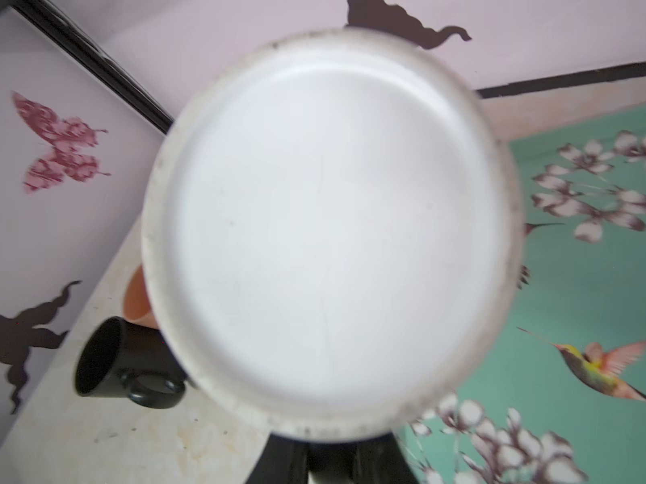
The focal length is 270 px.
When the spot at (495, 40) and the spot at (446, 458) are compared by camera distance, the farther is the spot at (495, 40).
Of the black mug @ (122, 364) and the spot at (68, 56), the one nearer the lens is the black mug @ (122, 364).
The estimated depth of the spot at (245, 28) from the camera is 0.42 meters.
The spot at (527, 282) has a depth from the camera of 0.23 meters.
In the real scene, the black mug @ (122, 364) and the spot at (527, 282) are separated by 0.41 meters, point to point.
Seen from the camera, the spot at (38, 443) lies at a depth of 0.47 meters.
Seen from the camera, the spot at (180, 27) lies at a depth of 0.46 meters.
